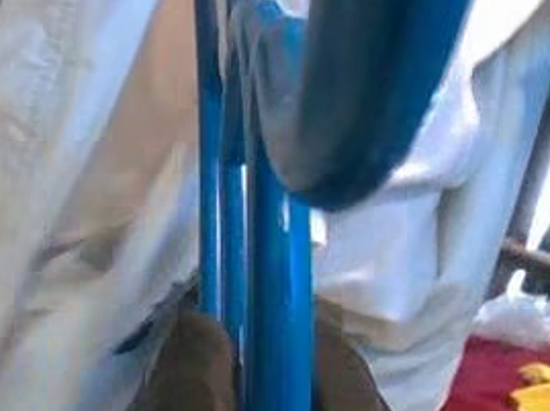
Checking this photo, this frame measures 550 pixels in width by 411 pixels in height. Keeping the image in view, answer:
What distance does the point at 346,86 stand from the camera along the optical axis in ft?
0.28

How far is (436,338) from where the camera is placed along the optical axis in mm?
262

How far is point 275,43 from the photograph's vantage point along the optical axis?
0.09 meters

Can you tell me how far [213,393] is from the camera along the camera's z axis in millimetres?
72

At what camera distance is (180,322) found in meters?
0.09

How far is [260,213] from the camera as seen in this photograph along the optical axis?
0.08m
